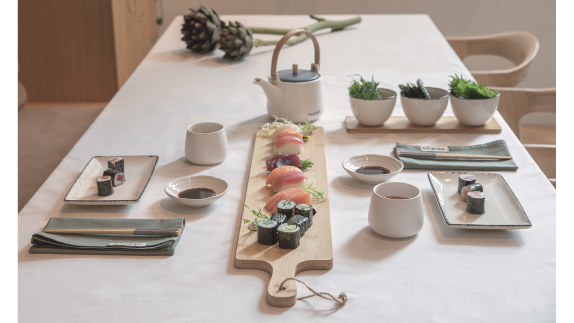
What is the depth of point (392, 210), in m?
0.856
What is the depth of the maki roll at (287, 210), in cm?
89.1
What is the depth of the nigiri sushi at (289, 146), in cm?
121.7
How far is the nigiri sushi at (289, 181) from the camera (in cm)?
101.0
